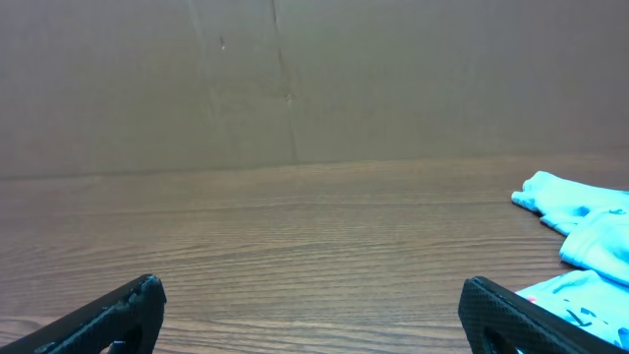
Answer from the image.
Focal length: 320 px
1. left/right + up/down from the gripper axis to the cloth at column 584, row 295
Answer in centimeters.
24.6 cm right and 14.6 cm down
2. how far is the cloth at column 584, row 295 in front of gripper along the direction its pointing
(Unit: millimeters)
145 mm
